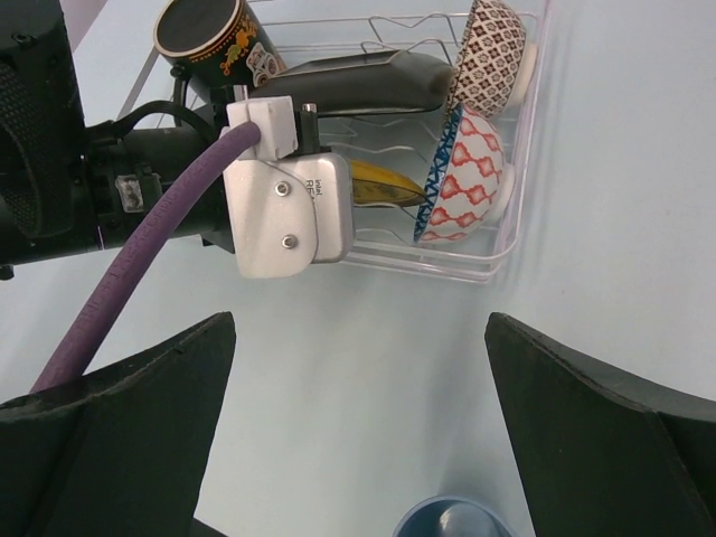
shallower of point [552, 427] and point [233, 480] - point [552, 427]
point [410, 158] vs point [389, 364] nearer - point [389, 364]
point [63, 370] depth - 9.7 centimetres
point [540, 430] z distance from camera - 10.5 centimetres
estimated depth of point [359, 285] - 42.4 centimetres
Distance (point [233, 480], point [389, 364]) - 17.6 centimetres
direct distance point [552, 427]–point [63, 370] - 11.1 centimetres
3D distance between point [410, 158] and point [359, 285] - 14.5 centimetres
